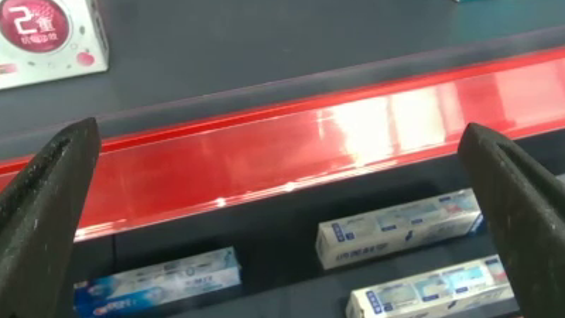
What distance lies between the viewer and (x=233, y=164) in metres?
0.203

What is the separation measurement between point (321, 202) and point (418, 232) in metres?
0.141

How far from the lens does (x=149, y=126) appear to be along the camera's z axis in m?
0.193

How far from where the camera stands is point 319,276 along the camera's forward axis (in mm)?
616

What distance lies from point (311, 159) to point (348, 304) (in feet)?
1.317

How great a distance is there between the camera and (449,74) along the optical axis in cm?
22.1

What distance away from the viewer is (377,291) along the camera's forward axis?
54.6cm

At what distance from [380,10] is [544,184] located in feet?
0.559

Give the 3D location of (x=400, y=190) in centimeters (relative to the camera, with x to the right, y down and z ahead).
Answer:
(17.5, 4.7, 70.8)

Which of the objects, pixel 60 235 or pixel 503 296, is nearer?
pixel 60 235

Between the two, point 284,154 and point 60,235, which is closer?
point 60,235

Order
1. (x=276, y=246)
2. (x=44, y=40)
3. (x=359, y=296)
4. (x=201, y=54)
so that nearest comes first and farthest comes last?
(x=44, y=40) → (x=201, y=54) → (x=359, y=296) → (x=276, y=246)

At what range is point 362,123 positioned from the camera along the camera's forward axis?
21.5 centimetres

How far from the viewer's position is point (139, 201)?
0.195m

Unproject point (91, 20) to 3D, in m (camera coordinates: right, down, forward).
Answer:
(-0.083, -0.060, 0.192)

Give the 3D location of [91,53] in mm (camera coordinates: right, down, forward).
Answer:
(-86, -48, 200)

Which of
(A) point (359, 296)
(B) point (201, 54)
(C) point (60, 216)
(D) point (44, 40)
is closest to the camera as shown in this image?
(C) point (60, 216)

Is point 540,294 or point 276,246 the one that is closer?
point 540,294

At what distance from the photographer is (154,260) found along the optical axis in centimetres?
61.6

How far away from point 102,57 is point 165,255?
461 mm

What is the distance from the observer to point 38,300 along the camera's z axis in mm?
84

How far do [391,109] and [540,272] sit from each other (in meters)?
0.129

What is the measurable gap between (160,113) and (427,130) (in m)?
0.125
